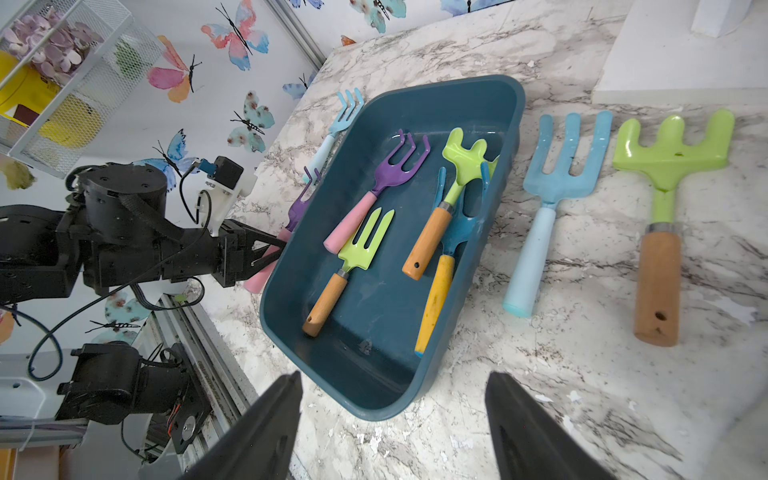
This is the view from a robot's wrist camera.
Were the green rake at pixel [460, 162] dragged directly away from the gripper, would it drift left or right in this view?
Right
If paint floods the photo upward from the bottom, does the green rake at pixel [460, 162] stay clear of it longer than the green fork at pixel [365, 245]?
Yes
